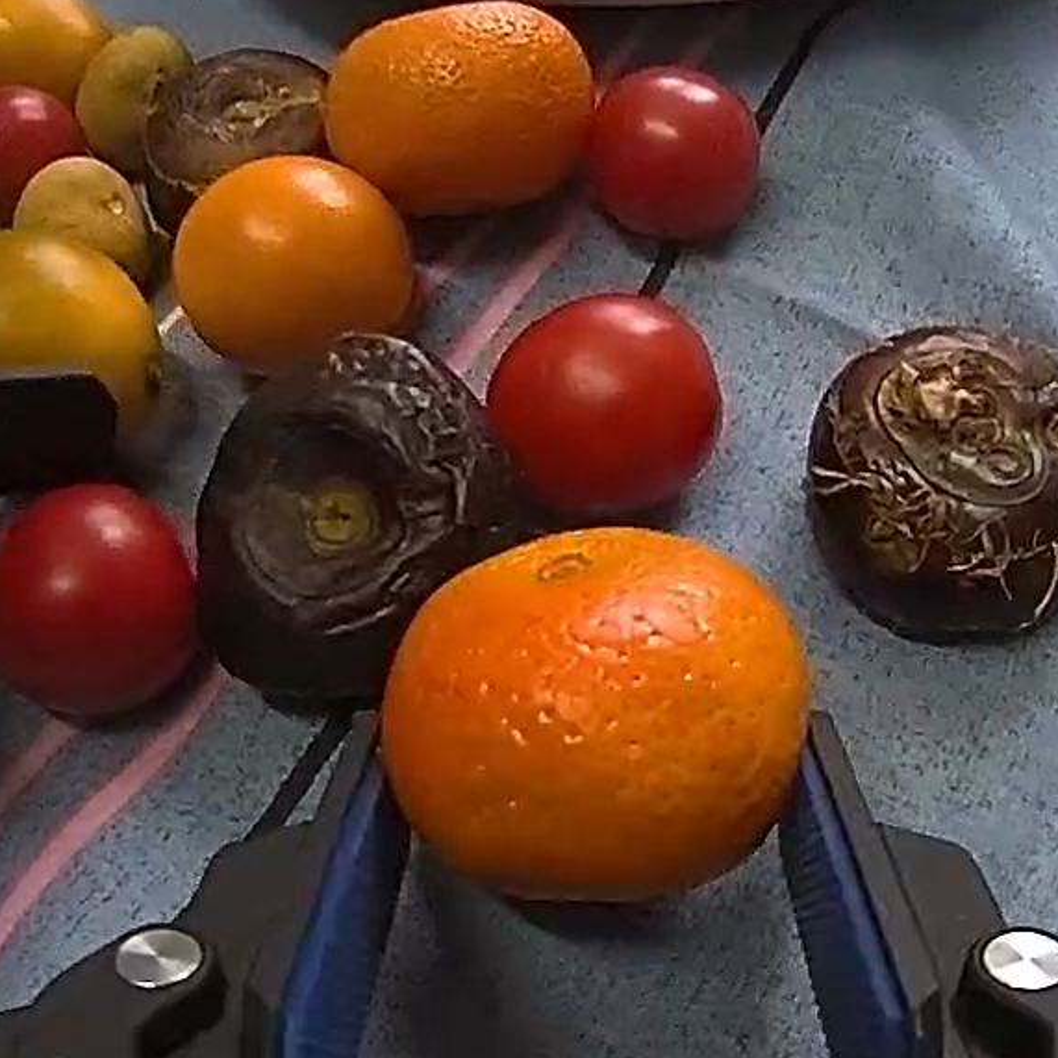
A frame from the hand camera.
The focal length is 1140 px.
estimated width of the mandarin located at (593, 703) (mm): 40
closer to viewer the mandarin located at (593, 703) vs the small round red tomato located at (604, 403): mandarin
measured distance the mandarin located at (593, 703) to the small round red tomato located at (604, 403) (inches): 2.1
